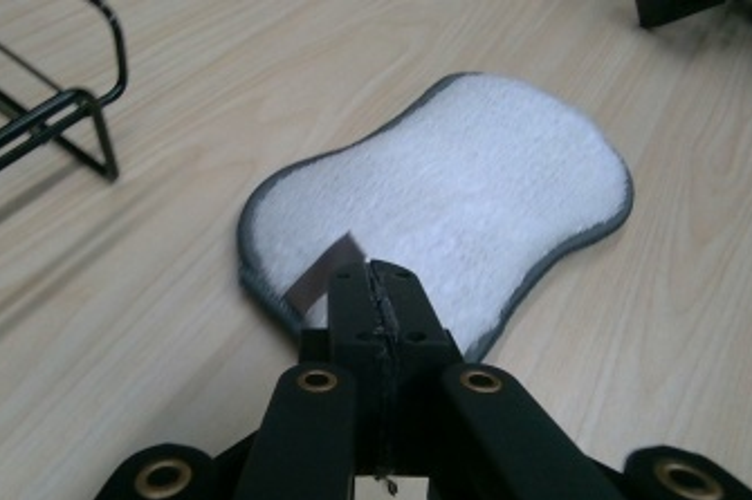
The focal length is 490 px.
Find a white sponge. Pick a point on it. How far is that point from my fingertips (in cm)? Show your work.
Where the fingertips would meet: at (369, 297), depth ≈ 11.2 cm
White sponge: at (485, 184), depth ≈ 19.3 cm
Ahead = object depth − fingertip depth = 19.3 − 11.2 = 8.1 cm
Right of the fingertips ≈ 5.4 cm
Down from the fingertips ≈ -4.0 cm
Total distance = √(ahead² + right² + down²) = √(8.1² + 5.4² + (-4.0)²) = 10.5 cm
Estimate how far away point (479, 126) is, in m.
0.210
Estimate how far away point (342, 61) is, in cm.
23.5
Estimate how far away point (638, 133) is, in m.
0.241
